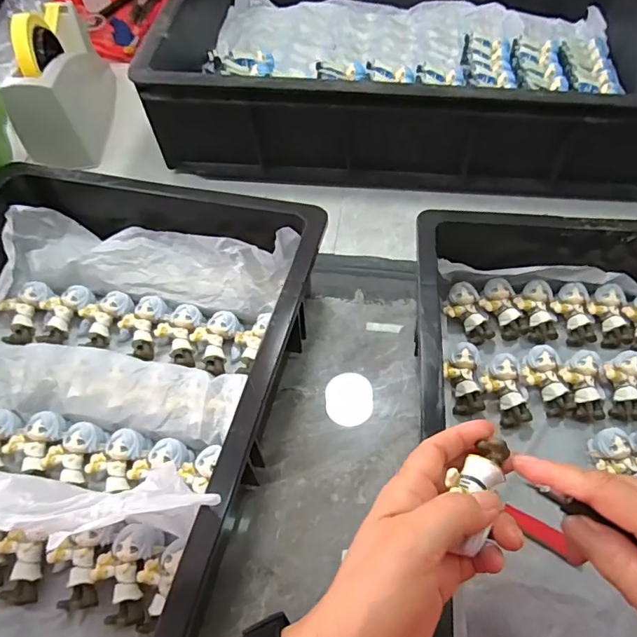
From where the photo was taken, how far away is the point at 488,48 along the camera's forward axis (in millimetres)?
650

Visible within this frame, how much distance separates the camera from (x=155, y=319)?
44.6cm

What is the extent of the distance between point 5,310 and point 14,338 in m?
0.031

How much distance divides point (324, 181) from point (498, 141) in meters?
0.205

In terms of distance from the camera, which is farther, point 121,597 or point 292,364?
point 292,364

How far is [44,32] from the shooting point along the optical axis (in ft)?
1.965

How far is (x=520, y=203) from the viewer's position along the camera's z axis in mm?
557

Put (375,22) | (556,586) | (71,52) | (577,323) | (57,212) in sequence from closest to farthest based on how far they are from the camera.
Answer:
(556,586), (577,323), (57,212), (71,52), (375,22)

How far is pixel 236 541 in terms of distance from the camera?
1.151ft

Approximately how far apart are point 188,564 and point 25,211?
364 millimetres

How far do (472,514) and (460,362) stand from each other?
0.692ft

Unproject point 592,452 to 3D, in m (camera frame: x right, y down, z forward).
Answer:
(0.223, 0.109, 0.360)

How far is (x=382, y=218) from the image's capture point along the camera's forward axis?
1.811ft

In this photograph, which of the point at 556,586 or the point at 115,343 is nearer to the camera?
the point at 556,586

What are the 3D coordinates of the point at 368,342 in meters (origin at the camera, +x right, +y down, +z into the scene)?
(0.050, 0.025, 0.455)

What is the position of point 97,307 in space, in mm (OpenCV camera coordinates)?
(-198, -7, 458)

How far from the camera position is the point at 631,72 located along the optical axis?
579 millimetres

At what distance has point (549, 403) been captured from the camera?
39.2 centimetres

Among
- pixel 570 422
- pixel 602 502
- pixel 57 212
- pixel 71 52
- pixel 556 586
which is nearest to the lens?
pixel 602 502

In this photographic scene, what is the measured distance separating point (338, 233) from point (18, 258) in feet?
1.008

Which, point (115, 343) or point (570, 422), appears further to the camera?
point (115, 343)

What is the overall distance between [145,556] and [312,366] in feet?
0.650

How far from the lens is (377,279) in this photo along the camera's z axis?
0.501 meters
